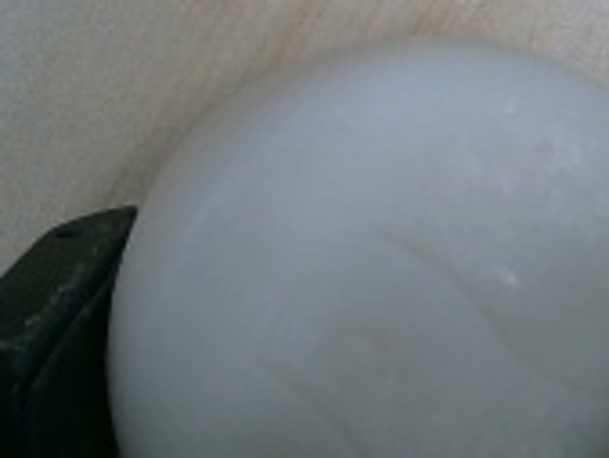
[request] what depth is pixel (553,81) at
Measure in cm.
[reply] About 7.3 cm.
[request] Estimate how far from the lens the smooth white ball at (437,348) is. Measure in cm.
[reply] Somewhere near 6.8 cm.
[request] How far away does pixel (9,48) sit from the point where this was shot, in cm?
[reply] Somewhere near 10.2 cm.
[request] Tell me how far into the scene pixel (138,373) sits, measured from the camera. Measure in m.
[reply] Pixel (138,373) sits about 0.074 m away.
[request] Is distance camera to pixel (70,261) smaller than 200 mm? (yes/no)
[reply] yes
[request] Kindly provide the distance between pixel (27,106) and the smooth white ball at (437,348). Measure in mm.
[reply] The distance is about 65 mm.
